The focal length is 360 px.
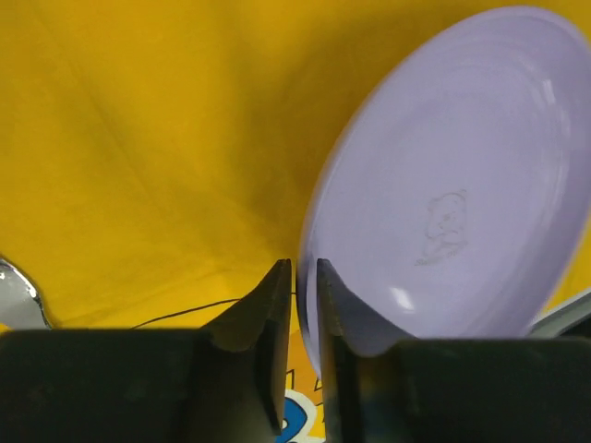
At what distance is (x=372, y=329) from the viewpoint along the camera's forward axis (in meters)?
0.077

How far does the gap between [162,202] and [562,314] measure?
14.74 inches

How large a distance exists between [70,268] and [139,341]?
0.491 feet

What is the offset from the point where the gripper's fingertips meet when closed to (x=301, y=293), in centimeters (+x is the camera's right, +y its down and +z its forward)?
(0.0, 1.1, 0.4)

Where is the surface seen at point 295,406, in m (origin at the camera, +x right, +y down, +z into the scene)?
(-0.003, 0.133, 0.258)

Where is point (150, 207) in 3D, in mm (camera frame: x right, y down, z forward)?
(-65, -6, 156)

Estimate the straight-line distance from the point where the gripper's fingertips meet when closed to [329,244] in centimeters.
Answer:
2.3

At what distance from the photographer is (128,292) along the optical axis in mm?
171

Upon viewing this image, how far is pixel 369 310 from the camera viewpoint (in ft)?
0.302

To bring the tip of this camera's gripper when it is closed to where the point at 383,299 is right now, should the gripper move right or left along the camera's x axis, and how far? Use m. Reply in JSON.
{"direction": "right", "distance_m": 0.046}

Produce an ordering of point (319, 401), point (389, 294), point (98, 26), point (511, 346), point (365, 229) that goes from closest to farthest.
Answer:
point (511, 346)
point (98, 26)
point (365, 229)
point (389, 294)
point (319, 401)

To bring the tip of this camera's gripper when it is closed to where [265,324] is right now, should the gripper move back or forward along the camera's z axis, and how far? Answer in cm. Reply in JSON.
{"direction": "back", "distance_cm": 6.8}

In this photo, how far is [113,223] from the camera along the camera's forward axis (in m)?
0.154

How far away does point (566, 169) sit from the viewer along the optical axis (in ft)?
0.681

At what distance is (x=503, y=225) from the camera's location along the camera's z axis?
0.707 ft

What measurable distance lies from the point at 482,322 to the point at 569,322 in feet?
0.630

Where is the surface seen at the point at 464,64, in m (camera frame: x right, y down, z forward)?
(0.071, -0.068, 0.154)

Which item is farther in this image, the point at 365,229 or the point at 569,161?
the point at 569,161

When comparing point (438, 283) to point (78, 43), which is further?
point (438, 283)

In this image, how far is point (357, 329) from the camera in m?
0.078

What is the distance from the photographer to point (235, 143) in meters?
0.156

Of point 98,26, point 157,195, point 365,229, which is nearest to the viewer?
point 98,26

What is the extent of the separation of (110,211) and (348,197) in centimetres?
10.3

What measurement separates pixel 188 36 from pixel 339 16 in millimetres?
61

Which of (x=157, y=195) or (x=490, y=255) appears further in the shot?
(x=490, y=255)

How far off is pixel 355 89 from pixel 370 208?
55 mm

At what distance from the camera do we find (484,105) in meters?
0.171
